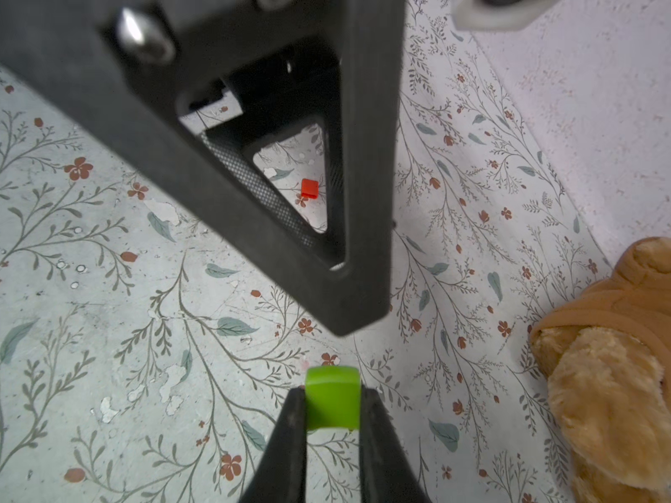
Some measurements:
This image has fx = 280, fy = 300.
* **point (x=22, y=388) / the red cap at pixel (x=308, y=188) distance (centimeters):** 25
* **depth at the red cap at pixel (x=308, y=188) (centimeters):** 28
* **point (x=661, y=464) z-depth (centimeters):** 17
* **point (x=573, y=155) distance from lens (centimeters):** 43
